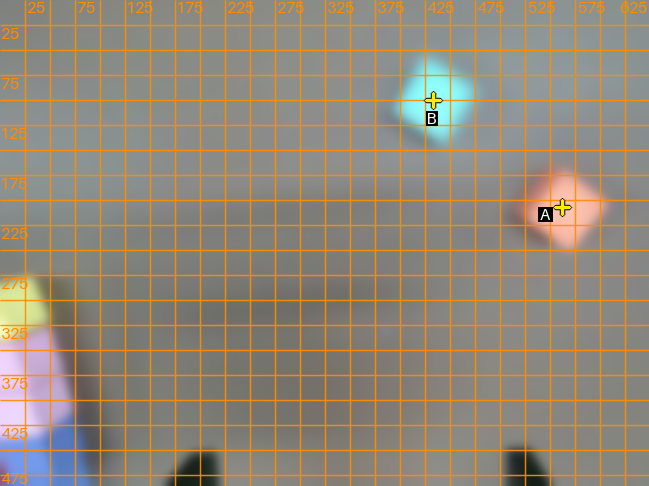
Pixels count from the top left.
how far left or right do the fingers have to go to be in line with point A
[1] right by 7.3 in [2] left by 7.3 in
[1]

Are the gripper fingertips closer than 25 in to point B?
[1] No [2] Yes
[2]

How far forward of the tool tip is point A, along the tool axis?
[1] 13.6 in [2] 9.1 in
[1]

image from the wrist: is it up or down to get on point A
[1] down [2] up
[2]

